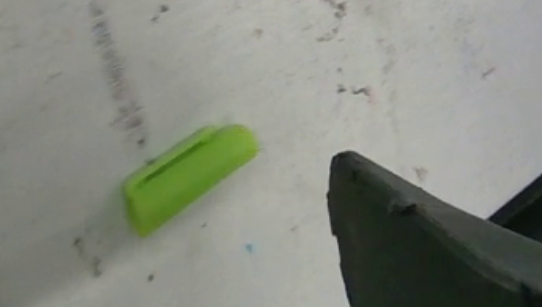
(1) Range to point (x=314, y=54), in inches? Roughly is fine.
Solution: 8
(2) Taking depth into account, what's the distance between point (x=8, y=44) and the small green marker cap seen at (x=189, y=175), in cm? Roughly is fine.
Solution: 6
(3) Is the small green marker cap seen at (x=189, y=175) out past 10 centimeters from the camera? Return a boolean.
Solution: true
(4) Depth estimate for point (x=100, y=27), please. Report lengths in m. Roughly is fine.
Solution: 0.17
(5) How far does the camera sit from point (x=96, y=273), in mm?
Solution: 180
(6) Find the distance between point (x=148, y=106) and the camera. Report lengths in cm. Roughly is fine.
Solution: 18
